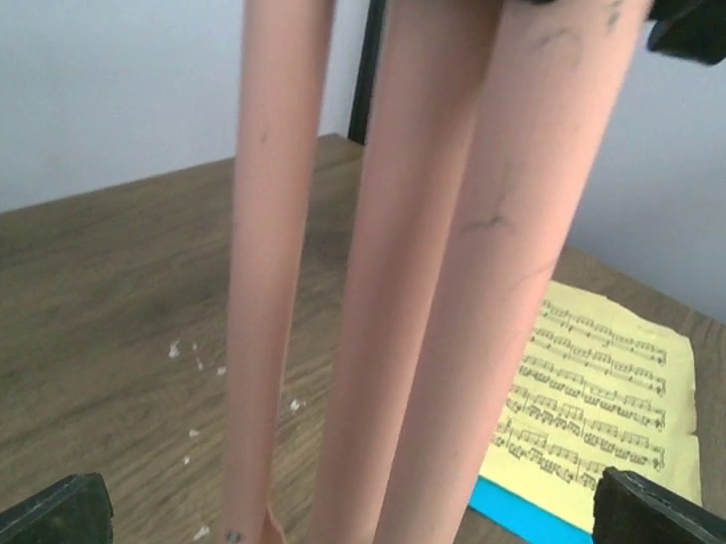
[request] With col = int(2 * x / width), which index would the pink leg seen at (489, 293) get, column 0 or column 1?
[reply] Column 1.
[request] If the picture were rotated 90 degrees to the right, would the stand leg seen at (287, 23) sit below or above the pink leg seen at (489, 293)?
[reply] Above.
